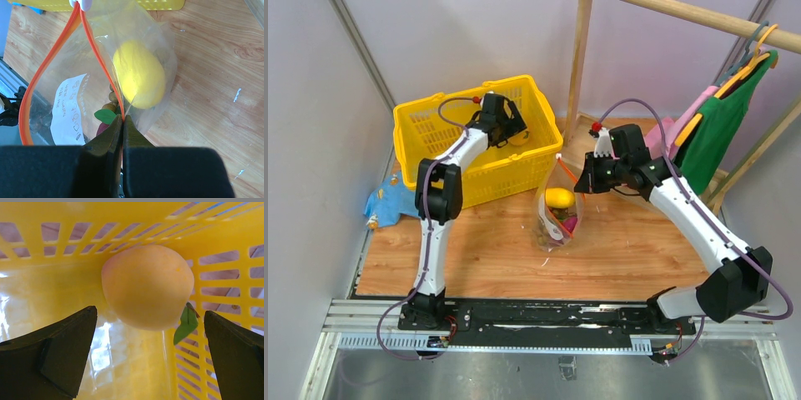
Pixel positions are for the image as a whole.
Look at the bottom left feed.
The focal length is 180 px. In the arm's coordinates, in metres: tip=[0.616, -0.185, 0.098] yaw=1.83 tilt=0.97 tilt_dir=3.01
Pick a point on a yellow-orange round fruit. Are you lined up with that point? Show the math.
Yellow-orange round fruit: at (147, 287)
Spot straight below the gripper: (148, 313)
Offset right in the picture ≈ -0.003 m
Offset up in the picture ≈ 0.021 m
Picture right, in the arm's axes = (cos(yaw), sin(yaw)) = (cos(1.83), sin(1.83)) = (-0.256, 0.967)
Picture up, in the arm's axes = (-sin(yaw), cos(yaw)) = (-0.967, -0.256)
Move = offset right · picture right + offset up · picture up = -0.003 · (-0.256, 0.967) + 0.021 · (-0.967, -0.256) = (-0.020, -0.008) m
Target = tip + move = (0.616, -0.185) + (-0.020, -0.008) = (0.596, -0.193) m
Length of the move = √((-0.020)² + (-0.008)²) = 0.022 m
Lined up (within 0.02 m)? 0.022 ≥ 0.02, so no
